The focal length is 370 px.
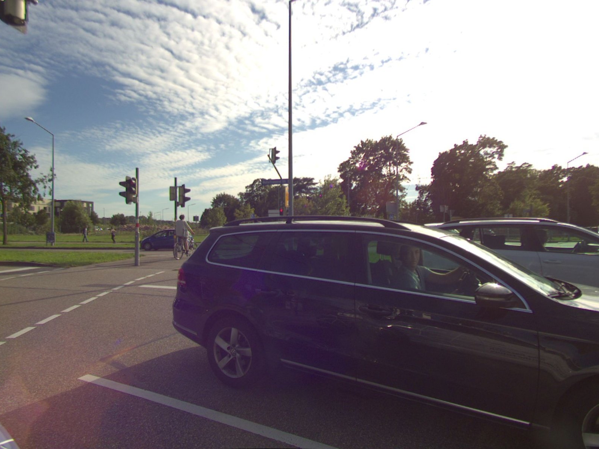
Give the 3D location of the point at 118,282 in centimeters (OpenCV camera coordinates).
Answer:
(-476, 149, 948)

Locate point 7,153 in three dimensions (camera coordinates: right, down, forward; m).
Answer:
(-24.68, -5.80, 29.81)

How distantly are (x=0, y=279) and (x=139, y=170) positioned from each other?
5361 mm

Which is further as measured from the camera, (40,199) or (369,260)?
(40,199)

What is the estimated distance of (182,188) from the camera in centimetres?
1630

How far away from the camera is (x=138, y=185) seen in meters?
13.3

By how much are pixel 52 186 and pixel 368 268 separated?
114 feet

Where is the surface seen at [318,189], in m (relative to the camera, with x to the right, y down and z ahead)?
(2.02, -3.57, 40.03)

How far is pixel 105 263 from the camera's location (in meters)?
14.3

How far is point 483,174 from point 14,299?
60.7 metres

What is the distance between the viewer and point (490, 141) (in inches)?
2364

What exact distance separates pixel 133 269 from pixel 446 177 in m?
59.3

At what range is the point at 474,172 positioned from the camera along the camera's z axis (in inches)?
2251

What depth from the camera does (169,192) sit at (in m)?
16.2

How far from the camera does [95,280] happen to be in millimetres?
9816

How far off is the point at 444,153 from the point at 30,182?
2376 inches

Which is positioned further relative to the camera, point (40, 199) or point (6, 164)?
point (40, 199)

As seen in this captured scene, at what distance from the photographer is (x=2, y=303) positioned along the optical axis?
6.97 meters

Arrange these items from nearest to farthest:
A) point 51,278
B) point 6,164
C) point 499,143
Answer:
1. point 51,278
2. point 6,164
3. point 499,143

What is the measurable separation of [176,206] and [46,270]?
5.65 meters

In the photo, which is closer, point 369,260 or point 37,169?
point 369,260

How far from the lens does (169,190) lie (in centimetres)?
1611

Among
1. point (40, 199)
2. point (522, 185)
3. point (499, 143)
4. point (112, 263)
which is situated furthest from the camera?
point (522, 185)
